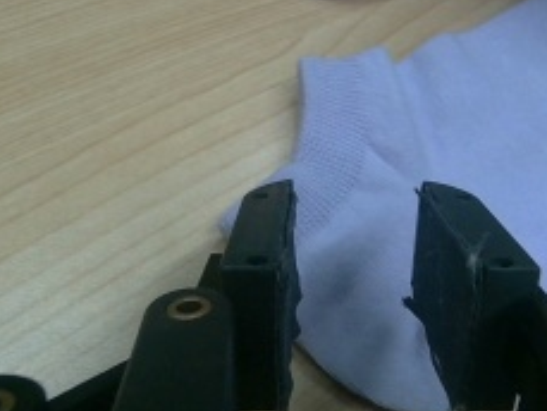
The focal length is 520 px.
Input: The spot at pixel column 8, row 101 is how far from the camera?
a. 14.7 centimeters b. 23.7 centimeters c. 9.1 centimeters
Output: a
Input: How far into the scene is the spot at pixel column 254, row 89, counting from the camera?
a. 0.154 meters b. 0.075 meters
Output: a
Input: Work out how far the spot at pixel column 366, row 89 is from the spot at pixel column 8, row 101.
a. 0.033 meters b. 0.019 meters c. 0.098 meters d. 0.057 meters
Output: c
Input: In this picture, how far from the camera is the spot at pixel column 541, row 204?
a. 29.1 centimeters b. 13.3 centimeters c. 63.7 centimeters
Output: b
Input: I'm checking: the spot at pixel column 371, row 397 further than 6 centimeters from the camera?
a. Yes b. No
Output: a
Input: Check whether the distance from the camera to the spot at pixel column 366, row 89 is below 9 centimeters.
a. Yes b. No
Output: b
